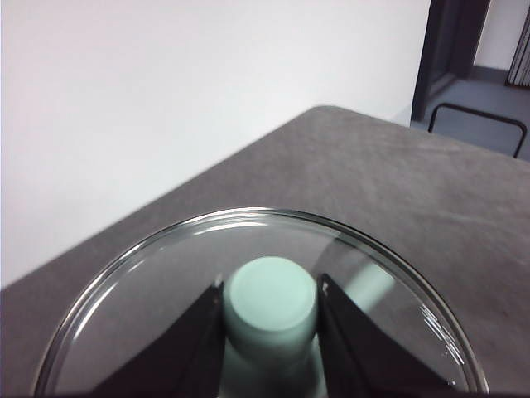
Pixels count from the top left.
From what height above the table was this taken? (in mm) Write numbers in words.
Four hundred six millimetres
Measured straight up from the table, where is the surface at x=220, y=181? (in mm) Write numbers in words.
Zero millimetres
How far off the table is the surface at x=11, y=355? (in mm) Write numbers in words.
Zero millimetres
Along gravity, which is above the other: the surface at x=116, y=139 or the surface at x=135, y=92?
The surface at x=135, y=92
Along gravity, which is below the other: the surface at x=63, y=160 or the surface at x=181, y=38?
The surface at x=63, y=160
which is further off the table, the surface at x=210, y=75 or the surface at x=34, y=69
The surface at x=34, y=69
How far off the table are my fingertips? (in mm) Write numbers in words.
Three hundred five millimetres
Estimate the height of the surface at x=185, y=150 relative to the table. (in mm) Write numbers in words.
Fifty-seven millimetres
